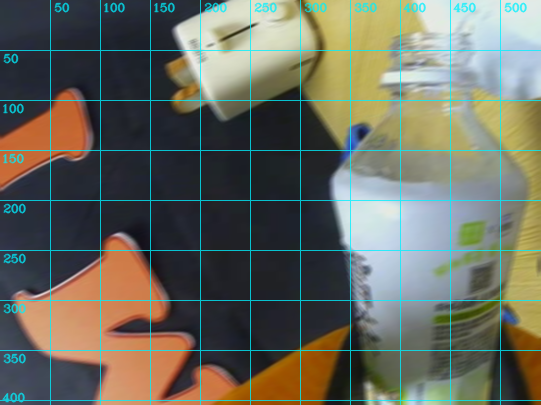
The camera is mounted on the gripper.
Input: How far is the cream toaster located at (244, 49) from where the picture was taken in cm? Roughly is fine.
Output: 40 cm
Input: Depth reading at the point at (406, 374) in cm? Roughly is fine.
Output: 10 cm
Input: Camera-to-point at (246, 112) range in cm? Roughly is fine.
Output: 59 cm
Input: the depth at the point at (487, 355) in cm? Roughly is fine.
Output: 10 cm
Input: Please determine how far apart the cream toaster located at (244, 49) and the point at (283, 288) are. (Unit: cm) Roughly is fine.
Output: 35 cm
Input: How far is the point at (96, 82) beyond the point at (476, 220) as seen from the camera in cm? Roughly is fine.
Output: 52 cm
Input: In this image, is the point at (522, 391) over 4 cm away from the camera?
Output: yes
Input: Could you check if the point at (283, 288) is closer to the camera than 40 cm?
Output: no
